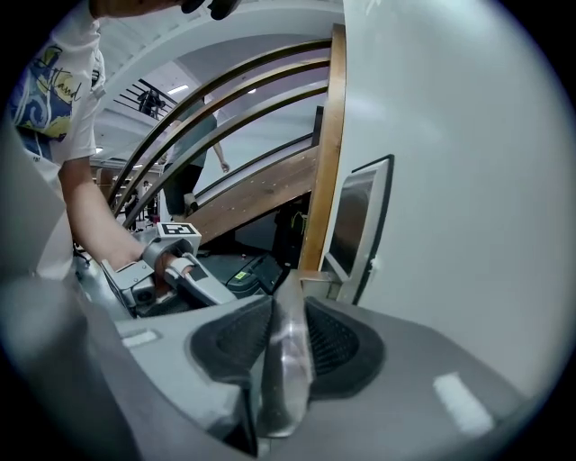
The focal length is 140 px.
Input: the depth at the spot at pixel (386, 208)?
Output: 8 cm
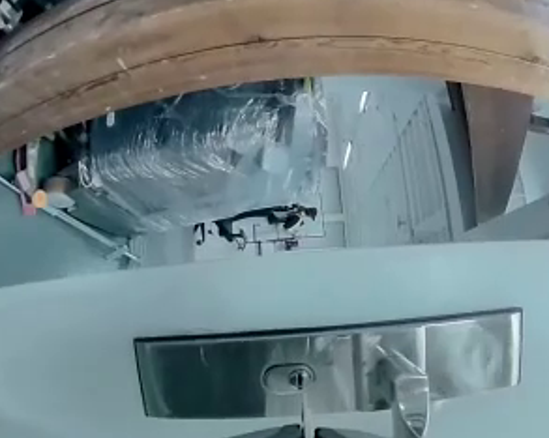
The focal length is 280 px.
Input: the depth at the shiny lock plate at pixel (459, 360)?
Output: 17 cm
